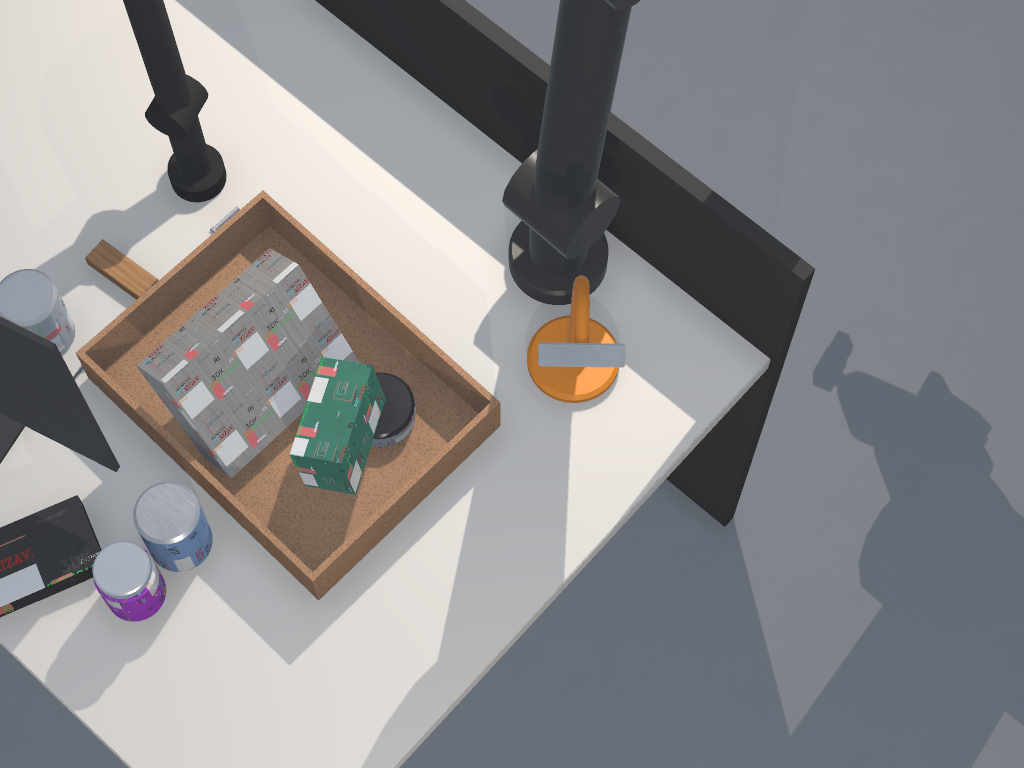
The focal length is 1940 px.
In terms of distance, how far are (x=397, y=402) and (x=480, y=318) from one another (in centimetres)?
16.3

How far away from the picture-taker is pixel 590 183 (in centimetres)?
217.0

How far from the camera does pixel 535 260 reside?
2.343 metres

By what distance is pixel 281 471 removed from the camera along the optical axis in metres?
2.282

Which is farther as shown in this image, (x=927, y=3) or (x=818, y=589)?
(x=927, y=3)

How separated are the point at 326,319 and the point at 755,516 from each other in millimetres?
923

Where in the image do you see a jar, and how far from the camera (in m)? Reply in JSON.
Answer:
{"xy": [129, 581], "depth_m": 2.128}

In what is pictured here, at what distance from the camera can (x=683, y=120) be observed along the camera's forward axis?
317.8 centimetres

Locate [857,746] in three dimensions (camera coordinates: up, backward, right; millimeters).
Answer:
(-520, -2776, 495)

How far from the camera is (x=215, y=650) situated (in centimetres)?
220.0

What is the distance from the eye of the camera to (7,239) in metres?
2.403

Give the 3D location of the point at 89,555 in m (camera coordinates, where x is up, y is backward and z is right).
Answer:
(-0.196, -2.209, -0.482)

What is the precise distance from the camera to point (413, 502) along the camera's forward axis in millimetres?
2247

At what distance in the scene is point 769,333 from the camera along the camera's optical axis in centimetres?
229.1

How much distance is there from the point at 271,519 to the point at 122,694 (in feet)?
0.854

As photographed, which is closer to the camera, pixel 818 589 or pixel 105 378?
pixel 105 378

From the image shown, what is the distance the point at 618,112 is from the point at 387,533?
1.164 m

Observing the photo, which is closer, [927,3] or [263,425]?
[263,425]
